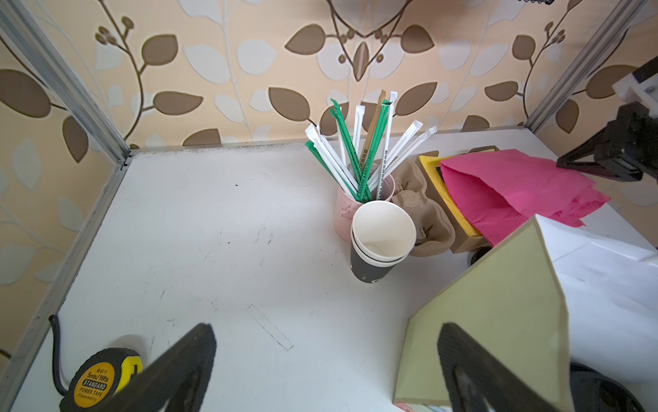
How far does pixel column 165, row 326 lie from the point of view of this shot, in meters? 0.344 meters
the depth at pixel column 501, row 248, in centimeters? 18.2 centimeters
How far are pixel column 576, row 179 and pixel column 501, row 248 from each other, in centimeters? 35.3 centimeters
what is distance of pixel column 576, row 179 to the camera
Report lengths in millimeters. 385 millimeters
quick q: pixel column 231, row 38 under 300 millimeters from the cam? No
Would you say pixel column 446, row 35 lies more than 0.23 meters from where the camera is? Yes
